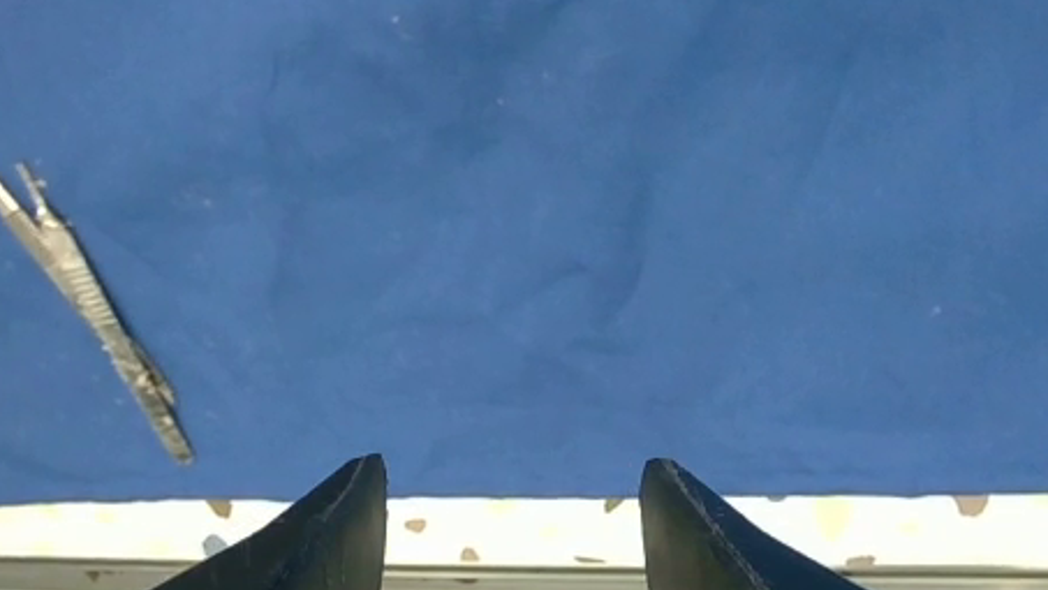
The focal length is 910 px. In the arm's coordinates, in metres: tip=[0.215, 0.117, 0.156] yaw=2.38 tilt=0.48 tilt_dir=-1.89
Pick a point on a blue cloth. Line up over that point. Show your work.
Blue cloth: pixel (514, 146)
Where the gripper would land: (619, 231)
Offset right in the image ≈ -0.031 m
Offset up in the image ≈ 0.025 m
Image right, in the arm's axes = (cos(yaw), sin(yaw)) = (cos(2.38), sin(2.38)) = (-0.724, 0.690)
Image up, in the arm's axes = (-sin(yaw), cos(yaw)) = (-0.690, -0.724)
Move = offset right × image right + offset up × image up = -0.031 × (-0.724, 0.690) + 0.025 × (-0.690, -0.724) = (0.005, -0.039) m
Target = tip + move = (0.215, 0.117) + (0.005, -0.039) = (0.220, 0.078) m
Length of the move = √(0.005² + (-0.039)²) = 0.039 m
Lined up before moving (within 0.02 m)? 0.039 ≥ 0.02, so no
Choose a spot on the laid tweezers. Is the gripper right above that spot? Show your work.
Laid tweezers: pixel (42, 230)
Where the gripper would land: (619, 231)
Offset right in the image ≈ -0.198 m
Offset up in the image ≈ -0.010 m
Image right, in the arm's axes = (cos(yaw), sin(yaw)) = (cos(2.38), sin(2.38)) = (-0.724, 0.690)
Image up, in the arm's axes = (-sin(yaw), cos(yaw)) = (-0.690, -0.724)
Move = offset right × image right + offset up × image up = -0.198 × (-0.724, 0.690) + (-0.010) × (-0.690, -0.724) = (0.150, -0.129) m
Target = tip + move = (0.215, 0.117) + (0.150, -0.129) = (0.365, -0.012) m
Length of the move = √(0.150² + (-0.129)²) = 0.198 m
Lined up (within 0.02 m)? 0.198 ≥ 0.02, so no
